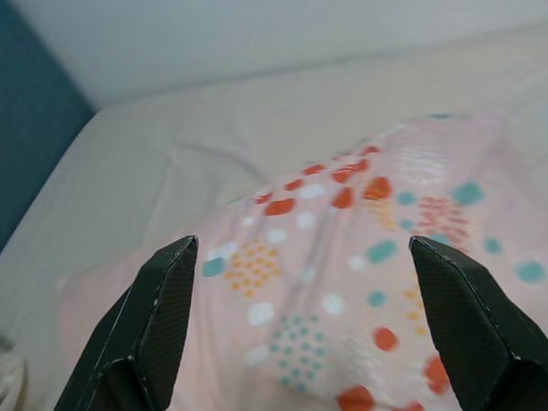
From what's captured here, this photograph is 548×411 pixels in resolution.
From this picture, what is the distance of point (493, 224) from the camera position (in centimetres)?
32.6

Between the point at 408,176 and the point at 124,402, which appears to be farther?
the point at 408,176

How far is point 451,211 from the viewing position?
33.7 centimetres

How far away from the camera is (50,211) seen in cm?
80.0

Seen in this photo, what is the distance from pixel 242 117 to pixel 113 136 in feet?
1.113

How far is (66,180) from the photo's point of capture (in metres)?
0.842

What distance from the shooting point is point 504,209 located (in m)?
0.334

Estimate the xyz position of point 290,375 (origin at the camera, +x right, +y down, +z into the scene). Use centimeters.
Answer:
(1.3, 13.8, 29.3)

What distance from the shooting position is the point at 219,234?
0.380 m

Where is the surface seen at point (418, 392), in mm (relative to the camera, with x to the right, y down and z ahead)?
(112, 145, 279)

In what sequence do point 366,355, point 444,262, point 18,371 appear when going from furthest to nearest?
point 18,371
point 366,355
point 444,262

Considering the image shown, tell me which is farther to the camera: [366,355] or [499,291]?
[366,355]

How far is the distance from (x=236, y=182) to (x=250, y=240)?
31.7 cm

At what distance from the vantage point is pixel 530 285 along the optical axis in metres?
0.300

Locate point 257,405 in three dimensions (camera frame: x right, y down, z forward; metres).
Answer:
(-0.014, 0.160, 0.290)

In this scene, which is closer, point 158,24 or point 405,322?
point 405,322

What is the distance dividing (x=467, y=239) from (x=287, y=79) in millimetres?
627

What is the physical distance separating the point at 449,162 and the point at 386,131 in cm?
10.7

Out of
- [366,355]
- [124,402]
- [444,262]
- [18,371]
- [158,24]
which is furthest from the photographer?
[158,24]

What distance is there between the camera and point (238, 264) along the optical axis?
1.147 ft

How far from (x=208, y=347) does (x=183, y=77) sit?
0.756 meters

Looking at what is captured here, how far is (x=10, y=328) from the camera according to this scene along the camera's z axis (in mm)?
600

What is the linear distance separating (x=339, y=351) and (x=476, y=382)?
233 mm
